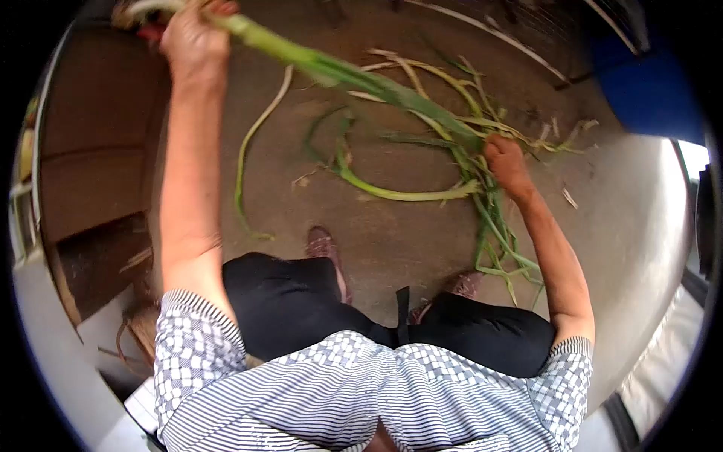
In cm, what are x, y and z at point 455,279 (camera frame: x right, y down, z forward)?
(23.6, 14.2, 54.7)

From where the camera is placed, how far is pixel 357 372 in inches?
8.37

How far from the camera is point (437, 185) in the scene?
0.500m

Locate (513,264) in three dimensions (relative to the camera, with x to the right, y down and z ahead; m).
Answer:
(0.392, 0.104, 0.502)

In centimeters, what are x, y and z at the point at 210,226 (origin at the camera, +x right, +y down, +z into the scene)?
(-16.0, 0.3, 20.7)

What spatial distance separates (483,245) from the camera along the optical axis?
1.679ft

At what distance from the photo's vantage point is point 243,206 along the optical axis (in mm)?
607

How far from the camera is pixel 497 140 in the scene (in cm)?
28.8

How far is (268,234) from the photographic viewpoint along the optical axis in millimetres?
609

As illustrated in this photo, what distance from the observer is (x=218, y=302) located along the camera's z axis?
0.572 ft

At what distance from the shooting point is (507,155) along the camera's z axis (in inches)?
10.57

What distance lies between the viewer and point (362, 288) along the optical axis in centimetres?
59.6
